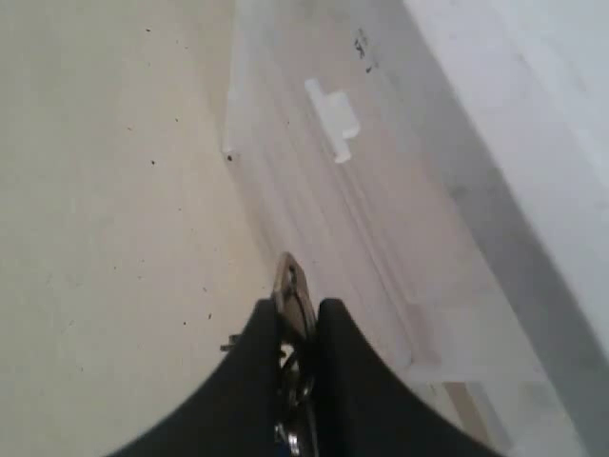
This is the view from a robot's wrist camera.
What is the depth value of the spot at <461, 26>? No need to be exact.
4 inches

Is the spot at <223, 323> at less than 7 inches from the camera?
No

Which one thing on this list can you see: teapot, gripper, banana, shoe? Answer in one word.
Gripper

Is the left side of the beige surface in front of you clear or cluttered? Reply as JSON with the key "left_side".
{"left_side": "clear"}

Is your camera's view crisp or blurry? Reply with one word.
Blurry

